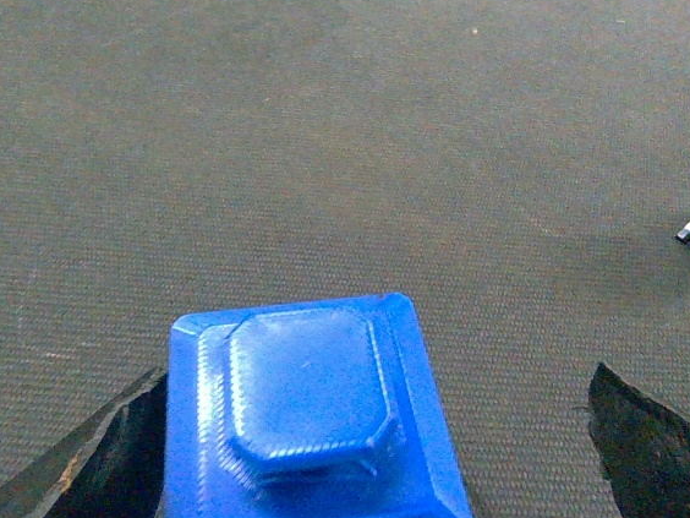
Relative to my fingers, the blue bin is on my left.
